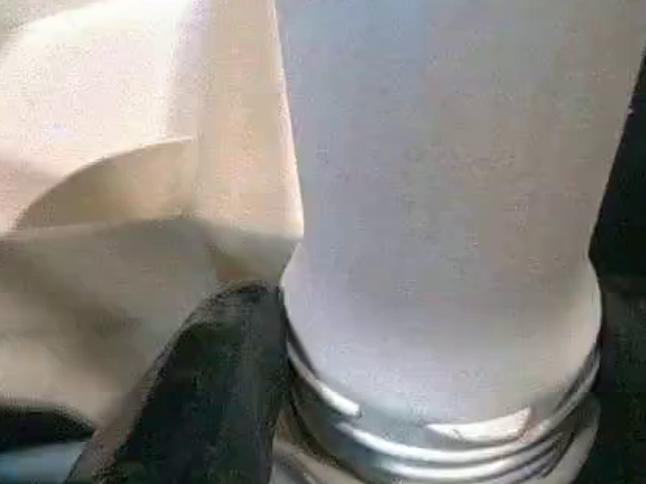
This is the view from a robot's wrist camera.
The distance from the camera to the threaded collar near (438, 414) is 0.09m.
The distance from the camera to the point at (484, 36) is 0.06m.
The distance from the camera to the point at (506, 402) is 0.09m.
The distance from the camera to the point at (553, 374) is 0.09m.
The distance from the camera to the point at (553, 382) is 0.09m.
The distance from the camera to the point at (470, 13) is 0.06m.
